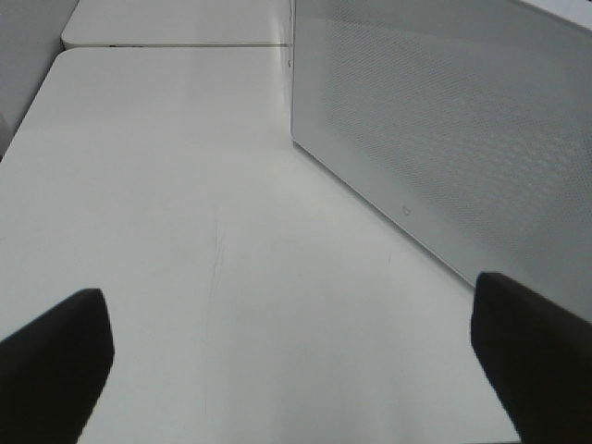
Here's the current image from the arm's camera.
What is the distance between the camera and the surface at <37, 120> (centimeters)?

about 59.6cm

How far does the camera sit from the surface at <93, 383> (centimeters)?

about 11.1cm

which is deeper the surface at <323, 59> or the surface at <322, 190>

the surface at <322, 190>

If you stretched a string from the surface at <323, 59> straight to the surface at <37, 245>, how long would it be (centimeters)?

about 33.9cm

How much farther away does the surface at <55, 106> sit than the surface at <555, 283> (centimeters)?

about 26.7cm

